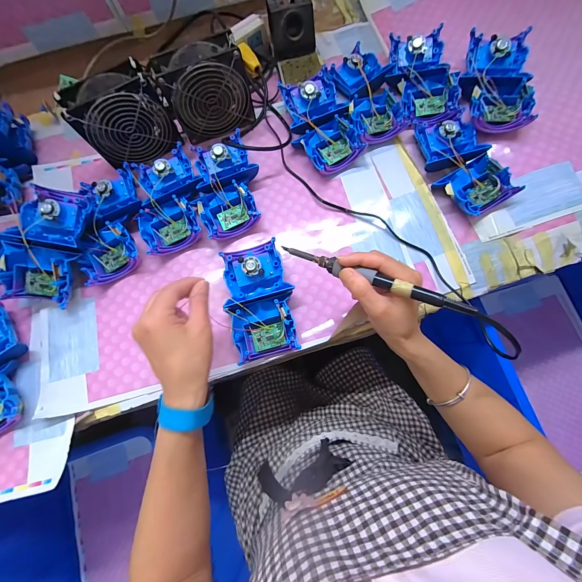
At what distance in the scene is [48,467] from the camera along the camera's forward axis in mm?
358

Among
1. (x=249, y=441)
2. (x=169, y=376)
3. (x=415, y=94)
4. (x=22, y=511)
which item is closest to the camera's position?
(x=169, y=376)

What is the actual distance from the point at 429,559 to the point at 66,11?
2.782 ft

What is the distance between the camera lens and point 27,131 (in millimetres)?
471

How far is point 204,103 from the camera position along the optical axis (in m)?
0.413

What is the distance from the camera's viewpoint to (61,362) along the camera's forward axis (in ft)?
1.290

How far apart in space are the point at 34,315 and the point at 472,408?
601 millimetres

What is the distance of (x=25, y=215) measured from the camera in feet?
1.255

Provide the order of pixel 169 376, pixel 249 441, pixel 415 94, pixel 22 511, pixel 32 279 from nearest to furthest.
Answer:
pixel 169 376 < pixel 32 279 < pixel 415 94 < pixel 249 441 < pixel 22 511

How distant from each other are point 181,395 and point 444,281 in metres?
0.359

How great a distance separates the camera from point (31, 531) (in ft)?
2.028

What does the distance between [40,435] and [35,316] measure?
6.51 inches

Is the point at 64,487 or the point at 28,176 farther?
the point at 64,487

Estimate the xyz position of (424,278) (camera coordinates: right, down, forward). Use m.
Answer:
(0.193, -0.018, 0.395)

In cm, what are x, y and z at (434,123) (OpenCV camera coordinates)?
(21.9, -25.4, 41.6)

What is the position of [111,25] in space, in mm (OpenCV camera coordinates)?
(-317, -469, 492)

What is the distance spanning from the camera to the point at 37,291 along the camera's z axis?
15.24 inches

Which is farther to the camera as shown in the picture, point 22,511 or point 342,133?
point 22,511

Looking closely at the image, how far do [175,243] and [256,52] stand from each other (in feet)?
1.217

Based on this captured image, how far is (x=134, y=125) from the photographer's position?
0.406m

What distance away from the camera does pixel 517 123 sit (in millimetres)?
393

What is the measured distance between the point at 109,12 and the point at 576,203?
80.3 centimetres

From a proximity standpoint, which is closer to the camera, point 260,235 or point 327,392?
point 260,235
